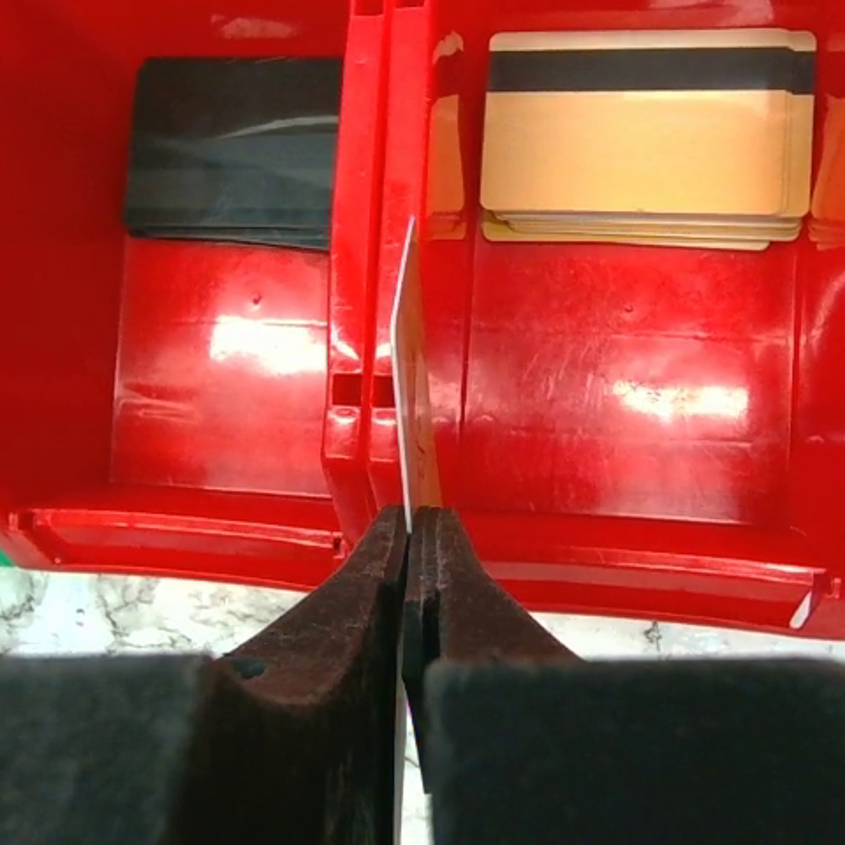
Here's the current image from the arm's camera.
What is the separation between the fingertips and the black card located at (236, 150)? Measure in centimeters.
15.9 centimeters
